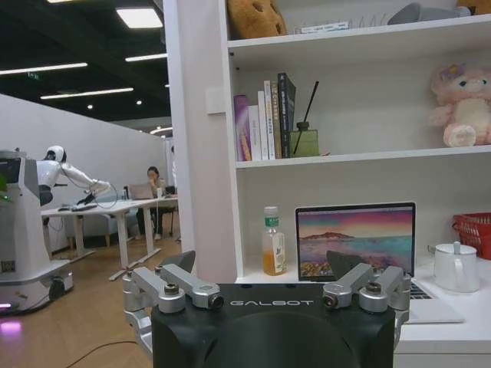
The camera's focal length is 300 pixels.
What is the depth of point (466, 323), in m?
0.573
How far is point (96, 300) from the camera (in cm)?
263.8
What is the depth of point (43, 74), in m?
6.075
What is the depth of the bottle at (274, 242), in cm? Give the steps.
Physical span ≈ 20.5 cm
Edges: (274, 206), (274, 275)
Span in pixels = 275 - 206 = 69 px
Distance from the camera = focal length · physical span / span in pixels = 300 · 20.5 / 69 = 89.1 cm
